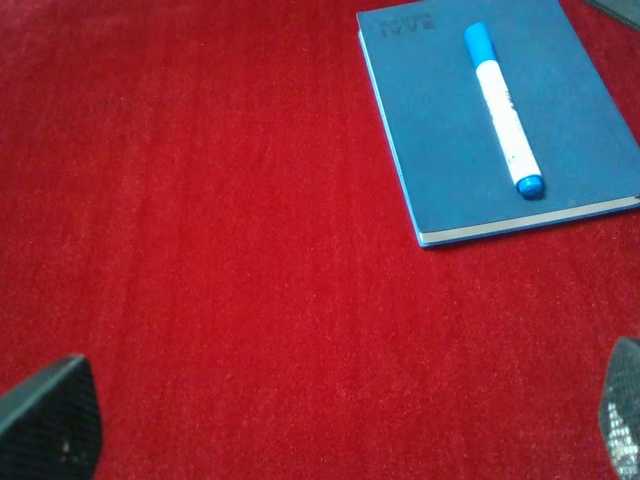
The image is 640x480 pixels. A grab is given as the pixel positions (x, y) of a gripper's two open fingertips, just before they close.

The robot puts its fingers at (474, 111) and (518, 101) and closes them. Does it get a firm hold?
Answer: Yes

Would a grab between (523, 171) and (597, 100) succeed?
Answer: No

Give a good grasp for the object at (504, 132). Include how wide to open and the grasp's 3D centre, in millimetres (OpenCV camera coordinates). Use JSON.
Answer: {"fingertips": [[470, 112], [525, 103]], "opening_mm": 37, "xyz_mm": [117, -92, 414]}

